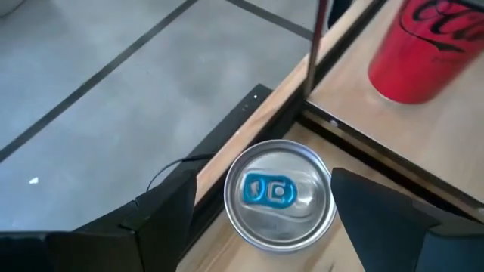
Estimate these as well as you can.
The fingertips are 9.6 centimeters off the table.
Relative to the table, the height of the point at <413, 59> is 4.9 centimeters.
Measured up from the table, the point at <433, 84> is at 3.1 centimeters.
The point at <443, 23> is 8.2 centimeters above the table.
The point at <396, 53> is 4.4 centimeters above the table.
